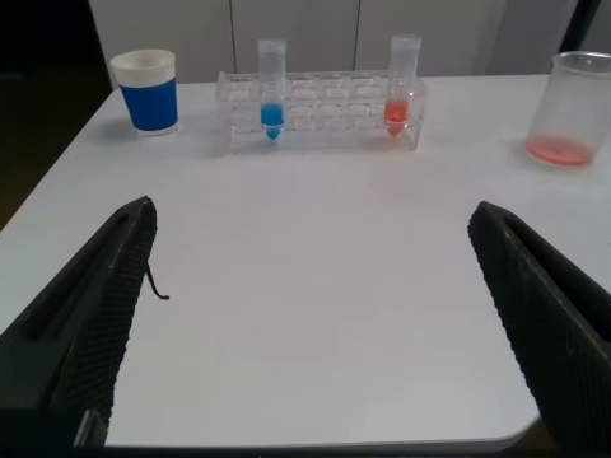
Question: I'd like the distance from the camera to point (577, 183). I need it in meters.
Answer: 0.455 m from the camera.

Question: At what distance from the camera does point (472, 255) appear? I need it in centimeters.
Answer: That's 36.4 cm.

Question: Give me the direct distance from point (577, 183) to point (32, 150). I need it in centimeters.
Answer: They're about 235.3 cm apart.

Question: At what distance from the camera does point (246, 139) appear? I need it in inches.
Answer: It's roughly 19.5 in from the lens.

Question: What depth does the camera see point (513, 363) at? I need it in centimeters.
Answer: 28.5 cm, roughly.

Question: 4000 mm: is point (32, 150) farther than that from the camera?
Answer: No

